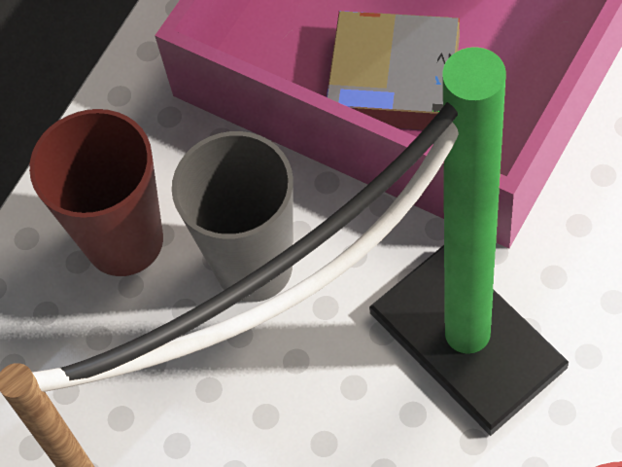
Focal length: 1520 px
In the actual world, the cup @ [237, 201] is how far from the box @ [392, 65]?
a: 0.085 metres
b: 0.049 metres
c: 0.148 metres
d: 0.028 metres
c

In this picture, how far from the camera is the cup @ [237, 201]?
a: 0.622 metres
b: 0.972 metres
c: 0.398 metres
b

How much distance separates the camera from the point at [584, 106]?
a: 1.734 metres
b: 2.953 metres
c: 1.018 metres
c

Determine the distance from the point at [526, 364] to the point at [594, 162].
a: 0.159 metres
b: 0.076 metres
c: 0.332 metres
a

